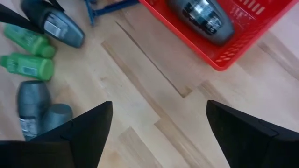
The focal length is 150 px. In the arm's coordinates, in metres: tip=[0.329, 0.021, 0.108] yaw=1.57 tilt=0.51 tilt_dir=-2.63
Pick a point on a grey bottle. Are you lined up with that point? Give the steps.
Grey bottle: at (201, 17)
Where the gripper would land: (177, 102)
Offset right in the image: about 0.033 m
Offset up in the image: about 0.106 m
Image right, in the arm's axes = (cos(yaw), sin(yaw)) = (cos(1.57), sin(1.57)) = (0.001, 1.000)
Image up, in the arm's axes = (-sin(yaw), cos(yaw)) = (-1.000, 0.001)
Move = offset right * image right + offset up * image up = 0.033 * (0.001, 1.000) + 0.106 * (-1.000, 0.001) = (-0.106, 0.033) m
New position = tip + move = (0.329, 0.021) + (-0.106, 0.033) = (0.223, 0.054) m
Distance to move = sqrt((-0.106)^2 + 0.033^2) = 0.111 m
Lined up (within 0.02 m)? 0.111 >= 0.02, so no
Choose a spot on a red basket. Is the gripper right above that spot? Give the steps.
Red basket: at (243, 46)
Where the gripper would land: (177, 102)
Offset right in the image: about 0.074 m
Offset up in the image: about 0.062 m
Image right, in the arm's axes = (cos(yaw), sin(yaw)) = (cos(1.57), sin(1.57)) = (0.001, 1.000)
Image up, in the arm's axes = (-sin(yaw), cos(yaw)) = (-1.000, 0.001)
Move = offset right * image right + offset up * image up = 0.074 * (0.001, 1.000) + 0.062 * (-1.000, 0.001) = (-0.062, 0.074) m
New position = tip + move = (0.329, 0.021) + (-0.062, 0.074) = (0.267, 0.095) m
Distance to move = sqrt((-0.062)^2 + 0.074^2) = 0.097 m
Lined up (within 0.02 m)? 0.097 >= 0.02, so no
